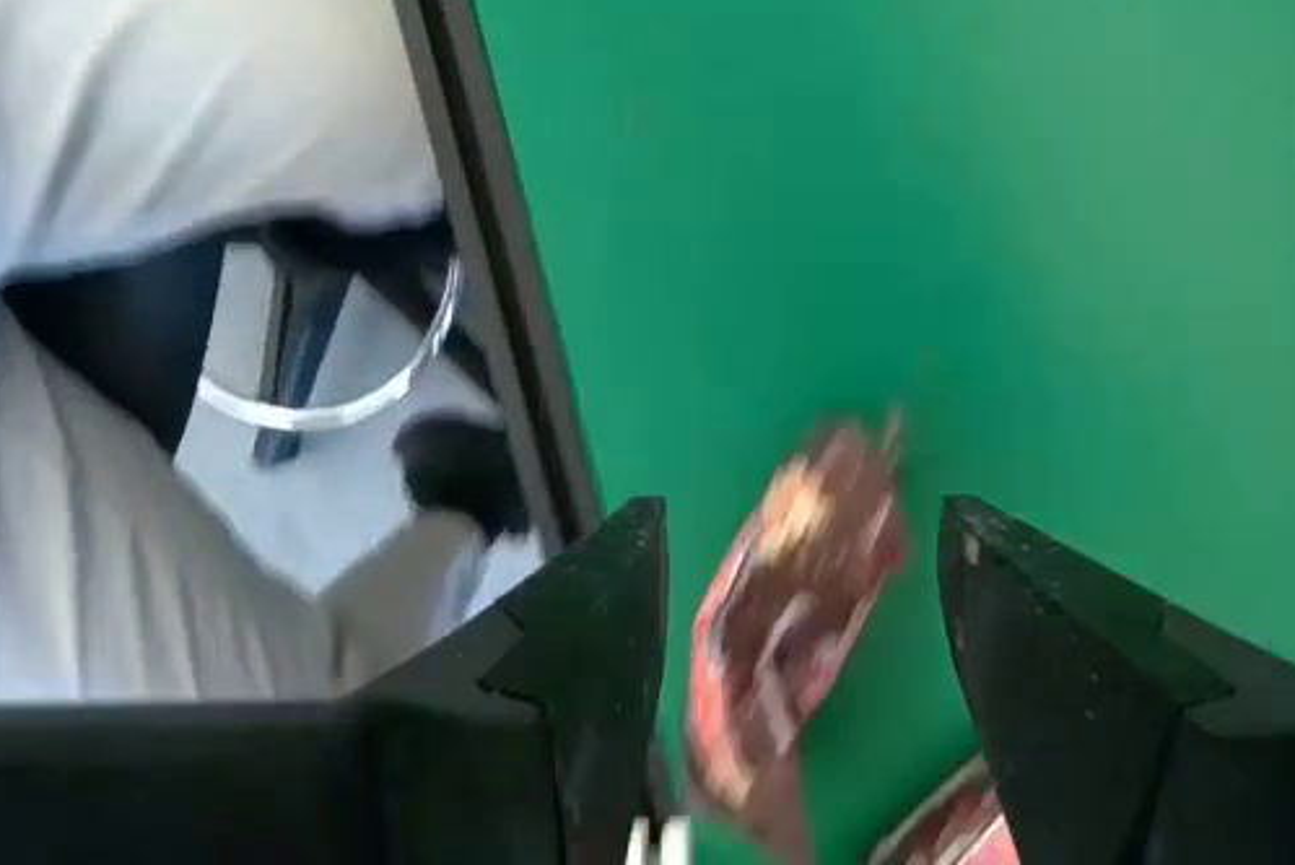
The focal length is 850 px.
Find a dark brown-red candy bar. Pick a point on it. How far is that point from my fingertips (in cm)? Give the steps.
Where the fingertips would meet: at (811, 537), depth ≈ 10.9 cm
Dark brown-red candy bar: at (816, 554), depth ≈ 17.1 cm
Forward = object depth − fingertip depth = 17.1 − 10.9 = 6.2 cm
Right of the fingertips ≈ 0.7 cm
Down from the fingertips ≈ 1.4 cm
Distance = √(forward² + right² + down²) = √(6.2² + 0.7² + 1.4²) = 6.4 cm
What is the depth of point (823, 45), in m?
0.174
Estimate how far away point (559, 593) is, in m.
0.075
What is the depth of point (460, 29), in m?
0.189
